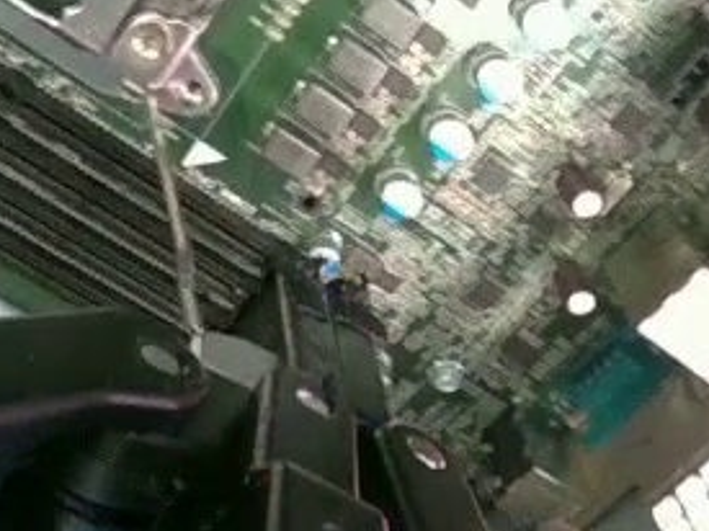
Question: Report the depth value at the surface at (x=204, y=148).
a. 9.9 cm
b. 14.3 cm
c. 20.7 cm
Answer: c.

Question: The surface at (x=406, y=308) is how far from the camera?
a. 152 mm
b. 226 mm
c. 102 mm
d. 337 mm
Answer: b.

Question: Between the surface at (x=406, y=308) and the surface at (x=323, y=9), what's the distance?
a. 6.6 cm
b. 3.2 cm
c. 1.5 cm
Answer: a.

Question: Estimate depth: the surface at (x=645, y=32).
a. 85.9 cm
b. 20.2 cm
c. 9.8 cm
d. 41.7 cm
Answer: b.

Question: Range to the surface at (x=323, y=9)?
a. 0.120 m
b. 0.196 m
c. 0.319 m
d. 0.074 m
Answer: b.

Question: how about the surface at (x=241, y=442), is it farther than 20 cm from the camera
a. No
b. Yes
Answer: a.

